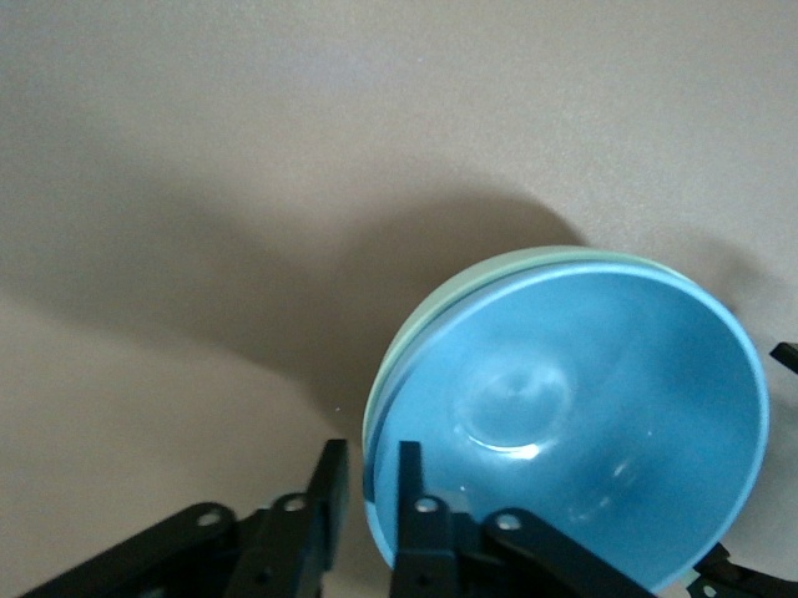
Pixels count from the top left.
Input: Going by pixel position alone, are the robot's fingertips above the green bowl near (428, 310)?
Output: No.
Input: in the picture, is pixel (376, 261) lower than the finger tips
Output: No.
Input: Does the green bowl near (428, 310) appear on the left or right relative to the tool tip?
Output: Pretty sure it's right.
